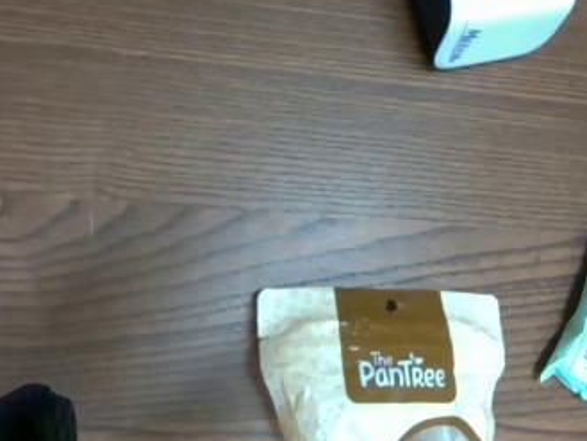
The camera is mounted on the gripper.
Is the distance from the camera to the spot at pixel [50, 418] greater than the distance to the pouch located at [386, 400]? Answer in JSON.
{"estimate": false}

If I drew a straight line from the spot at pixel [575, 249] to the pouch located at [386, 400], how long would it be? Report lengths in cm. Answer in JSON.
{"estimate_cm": 17.6}

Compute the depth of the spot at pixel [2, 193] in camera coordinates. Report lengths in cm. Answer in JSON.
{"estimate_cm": 32.9}

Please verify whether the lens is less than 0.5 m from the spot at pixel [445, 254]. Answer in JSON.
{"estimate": true}

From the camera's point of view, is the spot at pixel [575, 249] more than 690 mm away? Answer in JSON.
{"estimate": false}

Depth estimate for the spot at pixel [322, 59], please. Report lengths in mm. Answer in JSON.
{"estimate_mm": 372}

